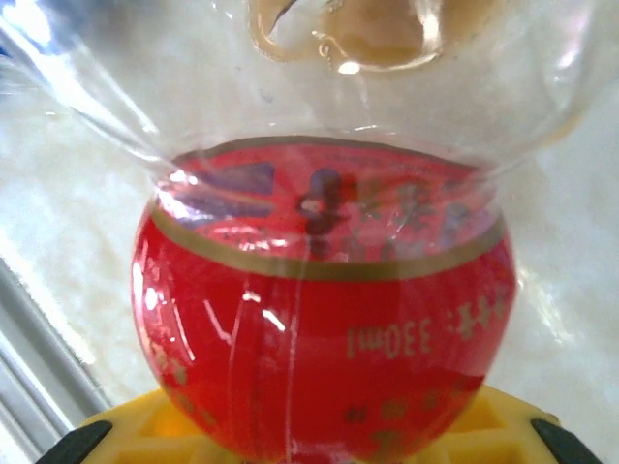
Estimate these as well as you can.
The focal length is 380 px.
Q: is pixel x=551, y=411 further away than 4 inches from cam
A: yes
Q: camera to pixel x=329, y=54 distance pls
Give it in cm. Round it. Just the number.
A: 13
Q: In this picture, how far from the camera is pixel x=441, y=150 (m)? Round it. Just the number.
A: 0.13
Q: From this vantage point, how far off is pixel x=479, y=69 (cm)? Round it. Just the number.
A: 11
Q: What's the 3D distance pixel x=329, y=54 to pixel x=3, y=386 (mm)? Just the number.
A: 275
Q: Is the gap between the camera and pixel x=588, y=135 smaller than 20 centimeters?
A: yes
